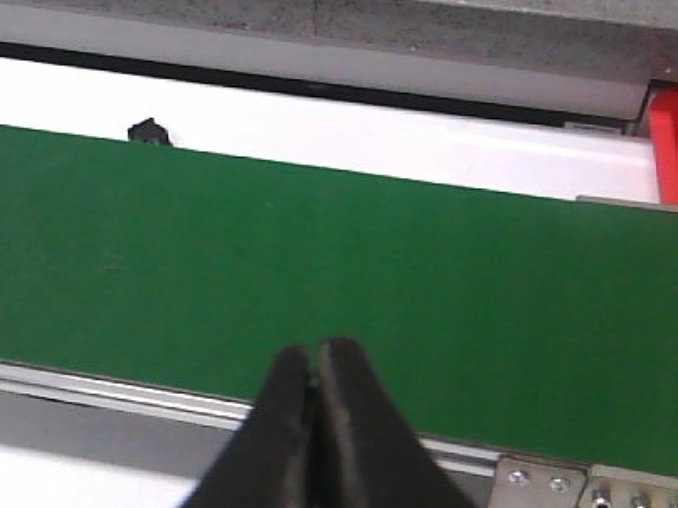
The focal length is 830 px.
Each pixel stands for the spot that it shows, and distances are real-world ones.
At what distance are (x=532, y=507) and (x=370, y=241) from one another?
5.28 inches

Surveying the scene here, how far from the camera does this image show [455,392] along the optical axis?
0.344m

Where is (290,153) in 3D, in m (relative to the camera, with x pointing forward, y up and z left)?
(0.543, 0.066, 0.032)

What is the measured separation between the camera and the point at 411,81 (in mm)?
567

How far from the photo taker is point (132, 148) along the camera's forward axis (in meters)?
0.439

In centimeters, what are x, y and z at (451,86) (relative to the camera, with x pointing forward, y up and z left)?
(56.4, 11.5, -7.8)

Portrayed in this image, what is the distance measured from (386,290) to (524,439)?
0.088 meters

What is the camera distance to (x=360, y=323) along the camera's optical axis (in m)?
0.367

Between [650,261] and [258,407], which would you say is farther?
[650,261]

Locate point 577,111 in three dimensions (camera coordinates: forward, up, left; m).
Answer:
(0.560, 0.096, -0.161)

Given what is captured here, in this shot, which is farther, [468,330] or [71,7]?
[71,7]

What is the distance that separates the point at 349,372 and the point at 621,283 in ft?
1.013

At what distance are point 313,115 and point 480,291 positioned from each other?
23.8 cm

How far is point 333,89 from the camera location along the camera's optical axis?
1.924 feet

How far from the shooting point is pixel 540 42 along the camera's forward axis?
0.507 metres

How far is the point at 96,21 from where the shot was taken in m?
0.577

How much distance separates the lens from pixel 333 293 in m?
0.377

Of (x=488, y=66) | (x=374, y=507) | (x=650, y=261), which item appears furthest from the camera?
(x=488, y=66)

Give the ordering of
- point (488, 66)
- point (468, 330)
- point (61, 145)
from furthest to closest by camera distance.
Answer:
point (488, 66), point (61, 145), point (468, 330)

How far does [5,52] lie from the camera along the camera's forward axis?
0.620 metres

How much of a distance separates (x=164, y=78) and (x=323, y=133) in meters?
0.139

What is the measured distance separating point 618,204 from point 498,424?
145 mm

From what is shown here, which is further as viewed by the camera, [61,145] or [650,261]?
[61,145]
